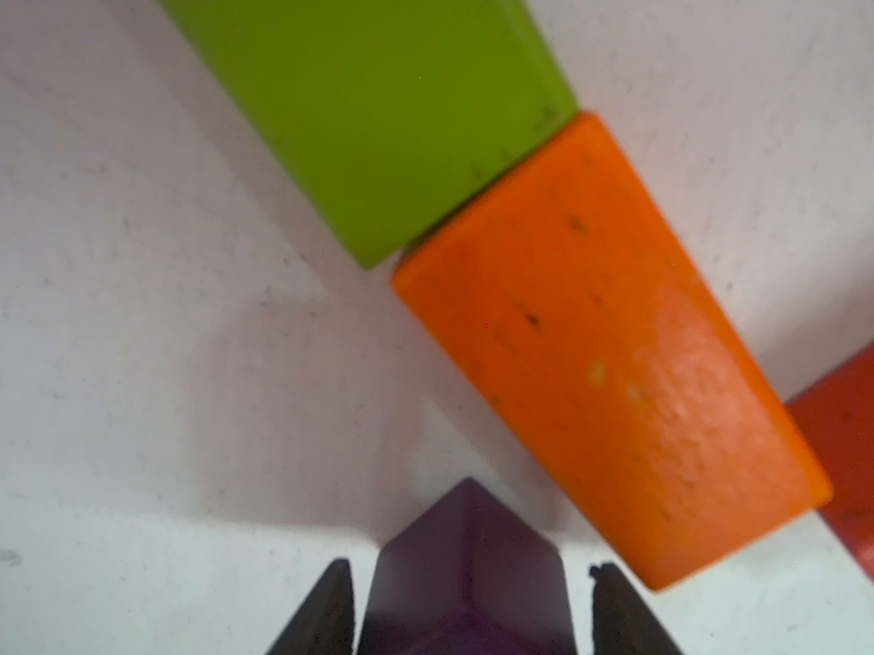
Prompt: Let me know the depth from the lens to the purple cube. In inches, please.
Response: 3.1

